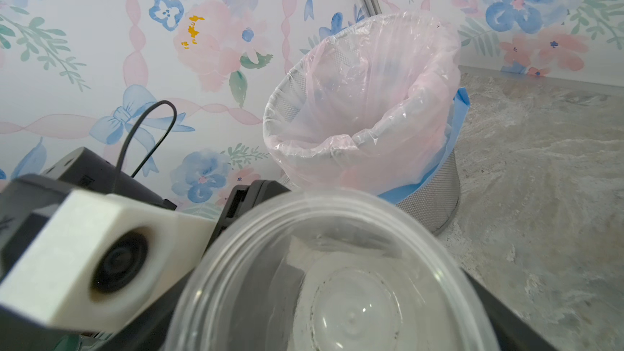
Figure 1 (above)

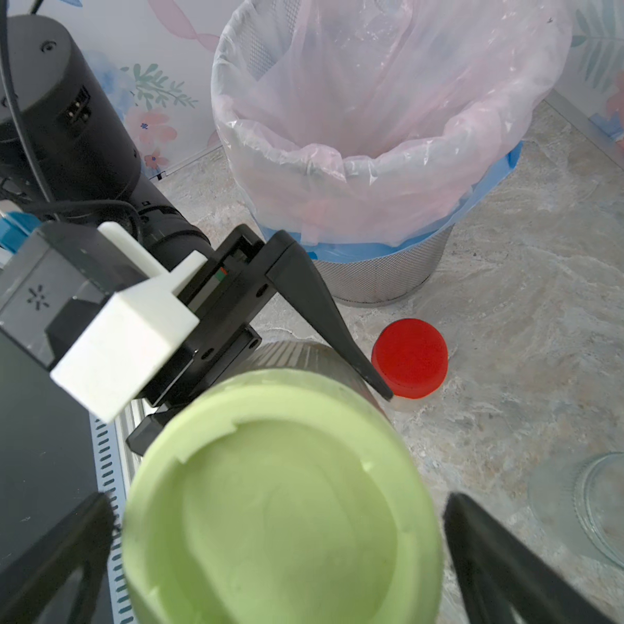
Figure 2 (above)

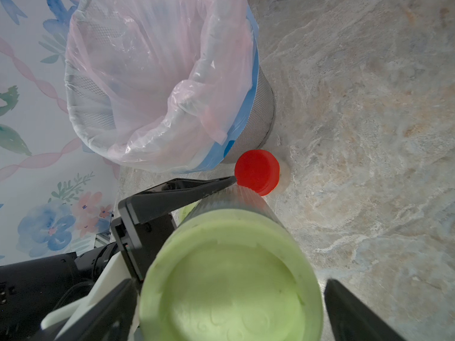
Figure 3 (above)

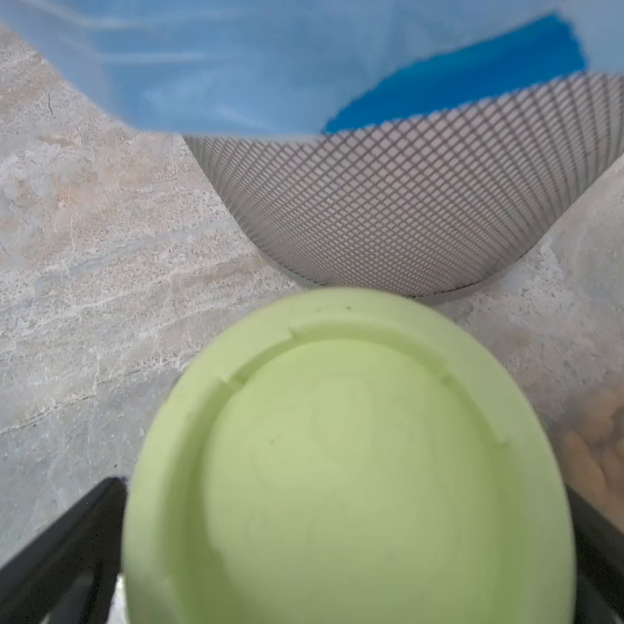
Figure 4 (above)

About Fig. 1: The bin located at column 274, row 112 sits 0.30 m from the gripper's fingertips.
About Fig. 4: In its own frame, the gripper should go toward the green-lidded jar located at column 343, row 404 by 0.00 m right and 0.03 m up.
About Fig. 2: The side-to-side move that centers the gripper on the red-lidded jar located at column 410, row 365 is 0.12 m right.
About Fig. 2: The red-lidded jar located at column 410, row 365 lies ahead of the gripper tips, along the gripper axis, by 0.21 m.
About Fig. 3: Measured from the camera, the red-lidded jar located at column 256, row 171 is 0.31 m away.
